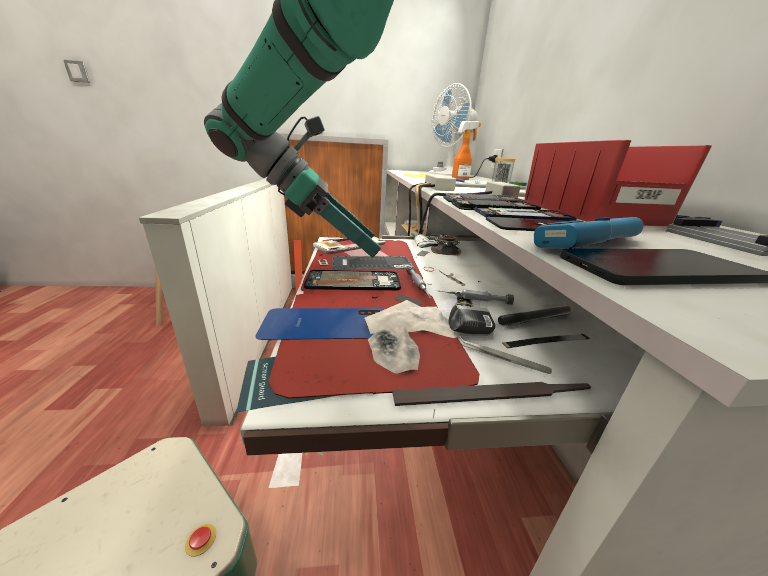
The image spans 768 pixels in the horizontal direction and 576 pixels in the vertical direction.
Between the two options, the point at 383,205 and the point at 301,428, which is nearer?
the point at 301,428

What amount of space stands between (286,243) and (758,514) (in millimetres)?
1869

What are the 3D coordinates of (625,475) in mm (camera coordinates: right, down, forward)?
(181, 141, 220)

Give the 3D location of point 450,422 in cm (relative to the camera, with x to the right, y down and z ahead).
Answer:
(5.4, 10.8, 23.6)

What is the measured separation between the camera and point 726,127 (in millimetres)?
528

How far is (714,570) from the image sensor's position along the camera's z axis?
285 mm

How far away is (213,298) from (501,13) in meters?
1.728

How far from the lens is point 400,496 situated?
0.811m

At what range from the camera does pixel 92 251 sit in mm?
1774

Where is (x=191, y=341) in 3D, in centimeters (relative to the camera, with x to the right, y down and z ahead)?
(-55.2, 15.3, 84.1)

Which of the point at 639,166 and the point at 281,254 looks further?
the point at 281,254

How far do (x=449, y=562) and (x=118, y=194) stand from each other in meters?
2.247

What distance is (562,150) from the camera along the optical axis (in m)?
0.554

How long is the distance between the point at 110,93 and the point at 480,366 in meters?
2.144

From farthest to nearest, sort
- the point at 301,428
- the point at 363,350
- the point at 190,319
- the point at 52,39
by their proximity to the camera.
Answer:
1. the point at 52,39
2. the point at 190,319
3. the point at 363,350
4. the point at 301,428

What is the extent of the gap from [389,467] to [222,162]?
171.8 cm

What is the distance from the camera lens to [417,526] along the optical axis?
2.452 feet

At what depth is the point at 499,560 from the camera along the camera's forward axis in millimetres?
692

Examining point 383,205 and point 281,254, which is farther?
point 383,205

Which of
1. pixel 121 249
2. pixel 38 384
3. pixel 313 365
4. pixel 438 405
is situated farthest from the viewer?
pixel 121 249

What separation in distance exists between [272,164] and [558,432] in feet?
1.615

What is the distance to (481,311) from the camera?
380 millimetres

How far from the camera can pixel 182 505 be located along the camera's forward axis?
0.569 m
